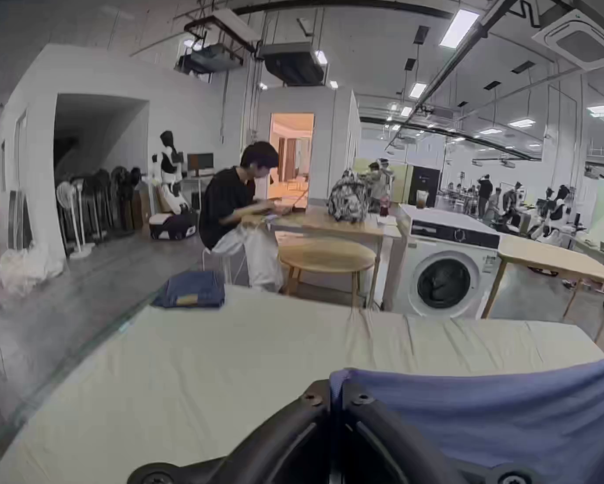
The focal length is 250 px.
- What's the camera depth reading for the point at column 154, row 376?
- 0.51 m.
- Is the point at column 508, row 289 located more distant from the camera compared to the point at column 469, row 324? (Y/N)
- Y.
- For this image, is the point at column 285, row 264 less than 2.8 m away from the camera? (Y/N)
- Y.
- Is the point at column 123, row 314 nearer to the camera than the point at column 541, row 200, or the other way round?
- The point at column 123, row 314.
